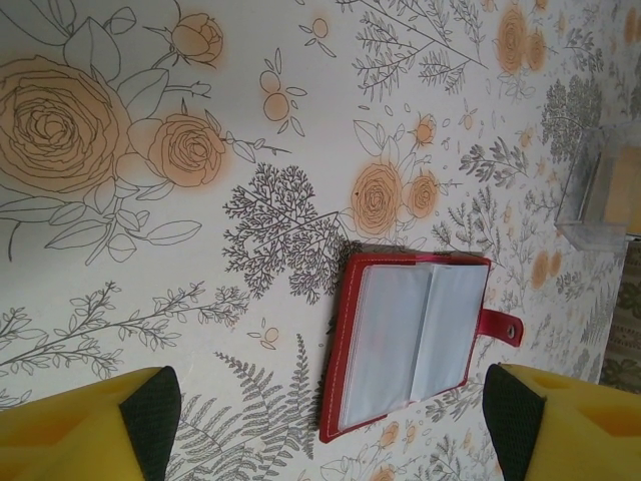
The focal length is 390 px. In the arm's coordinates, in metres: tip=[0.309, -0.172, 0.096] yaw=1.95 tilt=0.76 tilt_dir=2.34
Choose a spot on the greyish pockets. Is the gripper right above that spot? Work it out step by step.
Greyish pockets: pixel (412, 336)
Going straight down, the gripper lands at: (192, 300)
Gap right in the image: about 0.132 m
Gap up in the image: about -0.053 m
Image right, in the arm's axes = (cos(yaw), sin(yaw)) = (cos(1.95), sin(1.95)) = (-0.370, 0.929)
Image up, in the arm's axes = (-sin(yaw), cos(yaw)) = (-0.929, -0.370)
Move = gap right * image right + gap up * image up = 0.132 * (-0.370, 0.929) + (-0.053) * (-0.929, -0.370) = (0.000, 0.142) m
New position = tip + move = (0.309, -0.172) + (0.000, 0.142) = (0.309, -0.030) m
Distance to move = sqrt(0.000^2 + 0.142^2) = 0.142 m
Lined up (within 0.02 m)? 0.142 >= 0.02, so no
